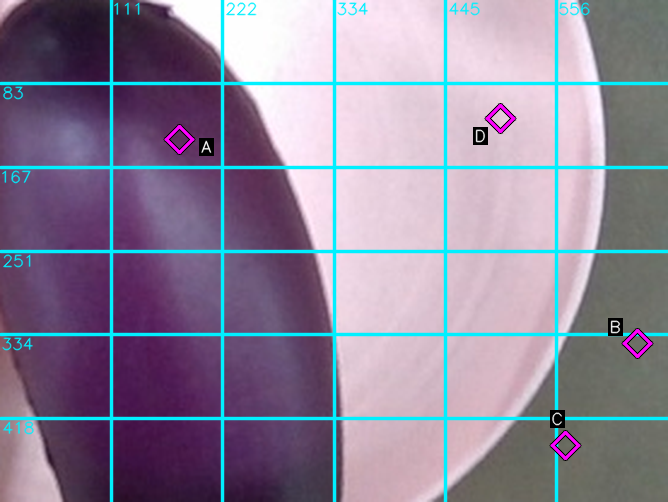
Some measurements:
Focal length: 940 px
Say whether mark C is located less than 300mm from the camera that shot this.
yes
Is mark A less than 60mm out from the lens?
no
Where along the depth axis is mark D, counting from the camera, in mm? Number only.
194
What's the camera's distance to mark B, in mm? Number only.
237
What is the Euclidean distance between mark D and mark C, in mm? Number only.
99
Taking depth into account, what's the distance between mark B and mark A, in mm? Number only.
167
